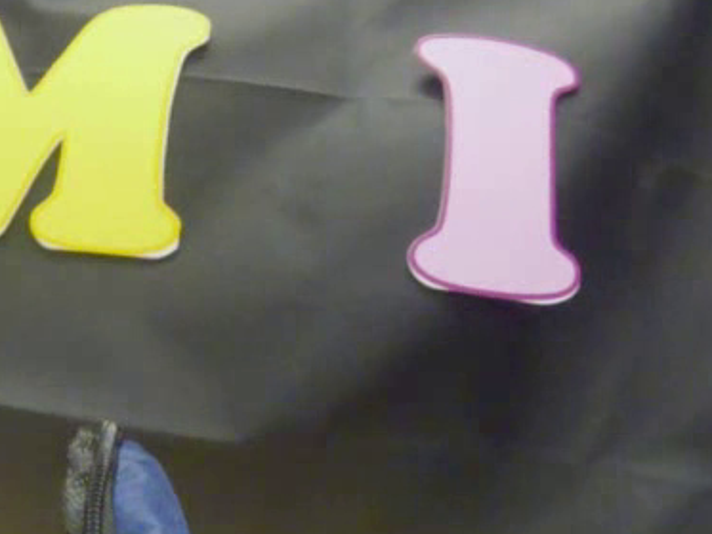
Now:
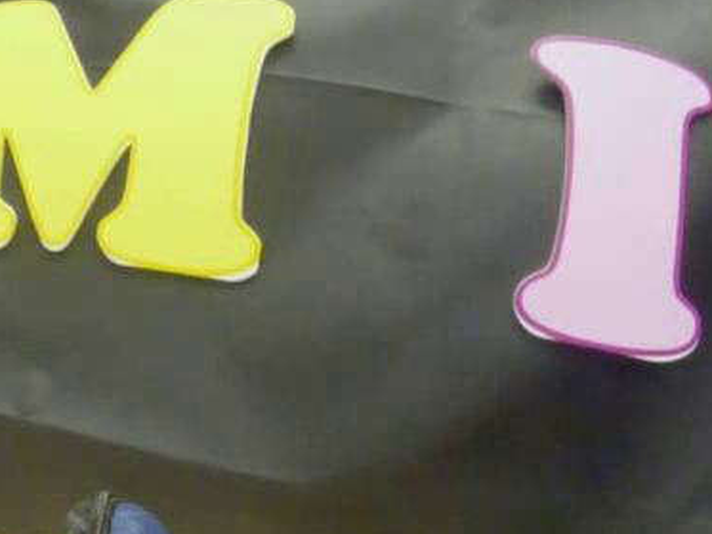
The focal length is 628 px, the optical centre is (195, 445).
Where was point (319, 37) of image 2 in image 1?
[232, 43]
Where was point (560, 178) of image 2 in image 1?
[442, 154]
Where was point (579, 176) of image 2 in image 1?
[458, 151]
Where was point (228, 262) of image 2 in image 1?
[150, 241]
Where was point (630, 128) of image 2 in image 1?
[502, 109]
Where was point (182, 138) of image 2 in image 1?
[108, 134]
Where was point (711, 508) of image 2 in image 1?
[621, 444]
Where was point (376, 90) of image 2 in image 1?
[281, 87]
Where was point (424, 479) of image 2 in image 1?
[343, 431]
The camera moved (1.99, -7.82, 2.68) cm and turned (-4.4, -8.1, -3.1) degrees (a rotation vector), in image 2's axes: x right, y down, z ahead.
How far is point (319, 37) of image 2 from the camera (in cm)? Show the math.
Same point in image 1: (232, 43)
Lens distortion: too large to triangulate
Depth: about 40.7 cm
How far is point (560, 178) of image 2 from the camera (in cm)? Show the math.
Same point in image 1: (442, 154)
Lens distortion: too large to triangulate
Depth: about 37.2 cm
